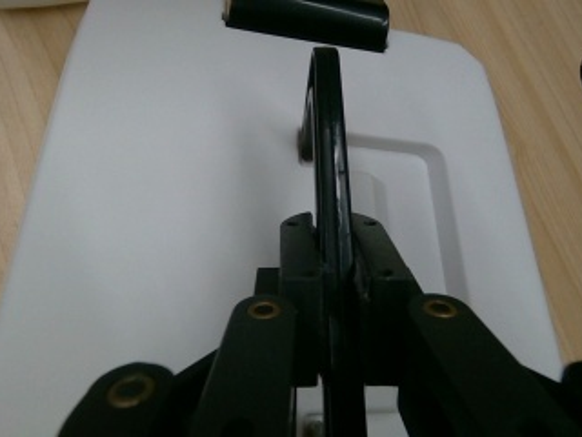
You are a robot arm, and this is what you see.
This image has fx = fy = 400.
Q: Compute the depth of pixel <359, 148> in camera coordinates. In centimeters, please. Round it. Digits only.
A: 19
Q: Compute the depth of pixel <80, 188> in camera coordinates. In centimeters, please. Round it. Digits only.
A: 16
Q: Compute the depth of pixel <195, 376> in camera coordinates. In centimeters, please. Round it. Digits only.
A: 7
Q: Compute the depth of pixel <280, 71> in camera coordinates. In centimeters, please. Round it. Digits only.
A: 19
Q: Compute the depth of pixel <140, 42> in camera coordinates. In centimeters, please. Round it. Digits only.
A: 18
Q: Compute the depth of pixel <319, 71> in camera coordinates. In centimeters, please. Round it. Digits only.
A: 12
